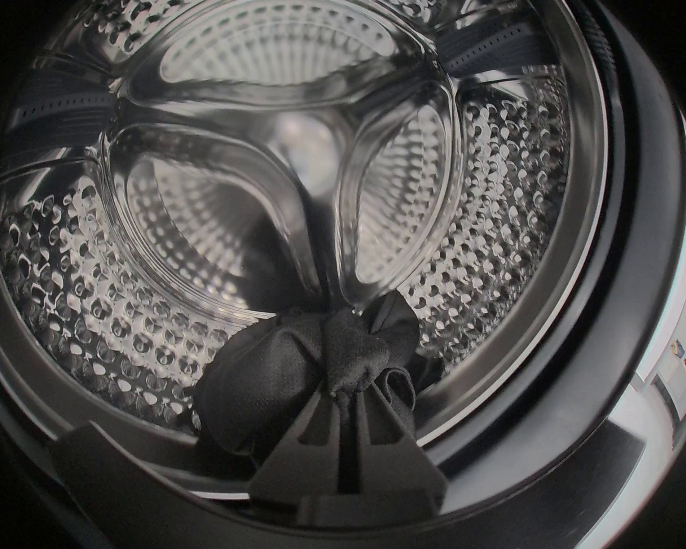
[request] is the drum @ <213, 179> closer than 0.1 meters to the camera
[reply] no
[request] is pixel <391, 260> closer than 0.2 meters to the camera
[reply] no
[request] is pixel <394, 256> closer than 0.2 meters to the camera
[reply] no
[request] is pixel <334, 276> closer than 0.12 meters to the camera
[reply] no
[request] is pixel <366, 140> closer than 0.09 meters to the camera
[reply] no
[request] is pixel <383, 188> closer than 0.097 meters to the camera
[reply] no
